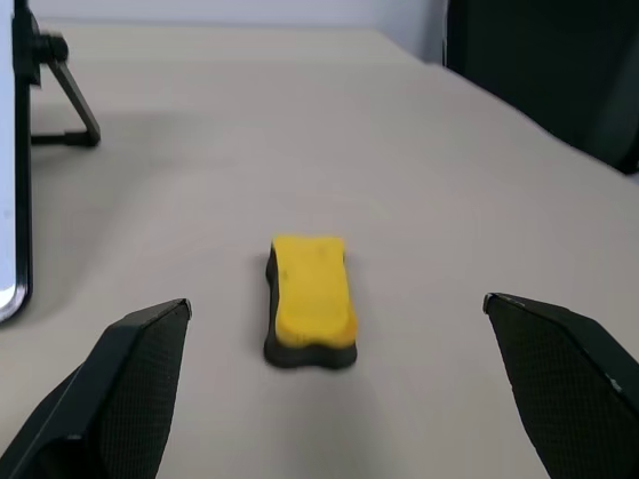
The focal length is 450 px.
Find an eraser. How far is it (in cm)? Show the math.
Location: (310, 300)
Edges: (270, 301), (351, 303)
Size in pixels = √((351 − 270)² + (303 − 301)²) = 81 px
Real size ≈ 3.5 cm
Distance = focal length × real size / size in pixels = 450 × 3.5 / 81 = 19.4 cm
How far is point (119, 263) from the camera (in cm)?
22.6
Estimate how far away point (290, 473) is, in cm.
15.2
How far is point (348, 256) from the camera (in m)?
0.25
